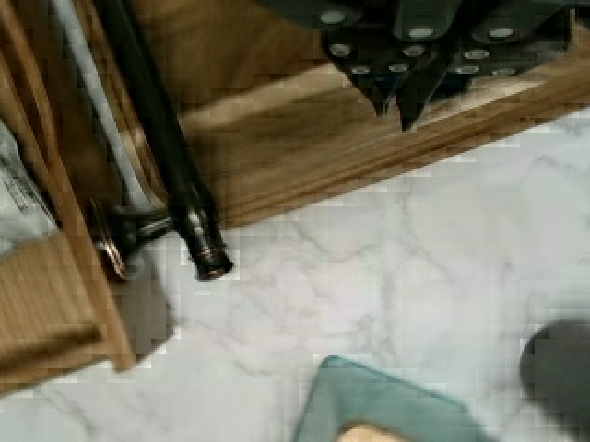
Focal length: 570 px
please estimate depth for the spot at pixel (349, 269)
A. 630mm
B. 178mm
C. 413mm
D. 271mm

C.

How long would a straight line from the spot at pixel (349, 269) to the spot at pixel (506, 146) be?
A. 65mm
B. 142mm

B.

Q: distance between the spot at pixel (487, 330) and the spot at pixel (23, 273)?
A. 677mm
B. 326mm
C. 1403mm

B.

What's the depth to the spot at pixel (174, 46)?
A. 257mm
B. 165mm
C. 625mm
D. 401mm

D.

I want to know how far the spot at pixel (506, 146) is from the camera.
A. 410mm
B. 824mm
C. 1657mm

A.

Estimate the distance from the camera to the spot at pixel (23, 273).
A. 386mm
B. 752mm

A.

